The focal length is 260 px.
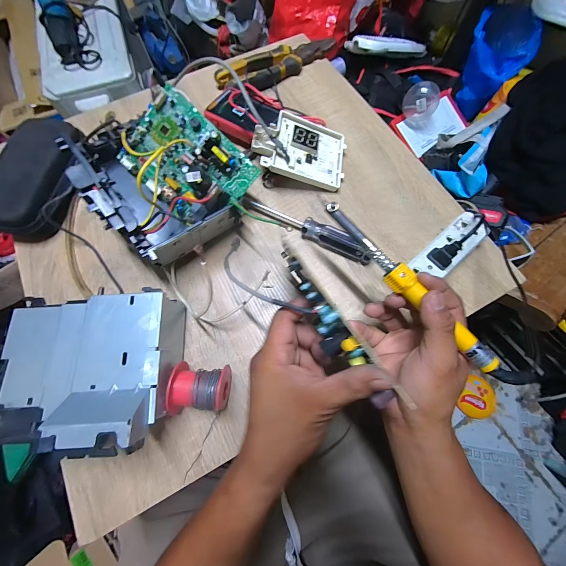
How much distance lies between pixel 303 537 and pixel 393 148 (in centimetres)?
59.4

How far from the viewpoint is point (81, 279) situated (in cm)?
34.8

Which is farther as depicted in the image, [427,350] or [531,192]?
[531,192]

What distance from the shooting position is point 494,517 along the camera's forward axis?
26.0cm

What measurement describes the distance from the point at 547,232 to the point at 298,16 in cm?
93.0

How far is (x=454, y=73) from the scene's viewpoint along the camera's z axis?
795 mm

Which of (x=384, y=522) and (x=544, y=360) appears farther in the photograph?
(x=544, y=360)

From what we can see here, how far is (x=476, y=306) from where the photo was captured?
33.4cm

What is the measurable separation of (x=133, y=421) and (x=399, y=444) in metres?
0.254

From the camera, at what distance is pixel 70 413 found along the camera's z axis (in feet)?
0.752

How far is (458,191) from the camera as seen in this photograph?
680 mm

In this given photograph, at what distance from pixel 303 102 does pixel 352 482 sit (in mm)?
618

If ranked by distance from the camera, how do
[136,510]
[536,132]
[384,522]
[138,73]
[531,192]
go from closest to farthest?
[136,510]
[384,522]
[536,132]
[531,192]
[138,73]

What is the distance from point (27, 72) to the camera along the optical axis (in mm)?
1016

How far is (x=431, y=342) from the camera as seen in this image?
222 millimetres

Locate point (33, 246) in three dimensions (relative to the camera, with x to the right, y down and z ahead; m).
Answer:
(-0.359, -0.052, 0.372)

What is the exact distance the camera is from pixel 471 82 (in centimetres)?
75.6

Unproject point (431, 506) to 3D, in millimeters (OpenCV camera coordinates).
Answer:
(149, 224, 260)

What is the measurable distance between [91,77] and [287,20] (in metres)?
0.609

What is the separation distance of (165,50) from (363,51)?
1107 millimetres

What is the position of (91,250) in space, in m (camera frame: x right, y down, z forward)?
(-0.272, -0.046, 0.367)

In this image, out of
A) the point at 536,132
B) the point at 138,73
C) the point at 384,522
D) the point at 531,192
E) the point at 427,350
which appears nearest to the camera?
the point at 427,350
